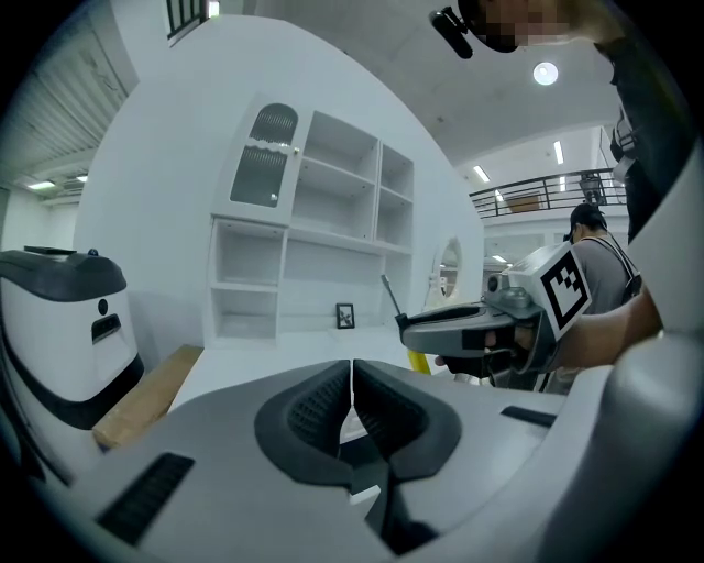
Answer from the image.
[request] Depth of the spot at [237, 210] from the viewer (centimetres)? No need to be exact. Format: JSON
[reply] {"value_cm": 53}
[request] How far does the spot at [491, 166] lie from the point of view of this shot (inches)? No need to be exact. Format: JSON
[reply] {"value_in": 124}
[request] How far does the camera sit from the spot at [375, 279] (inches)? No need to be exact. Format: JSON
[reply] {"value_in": 47}
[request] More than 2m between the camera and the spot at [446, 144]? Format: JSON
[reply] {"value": true}
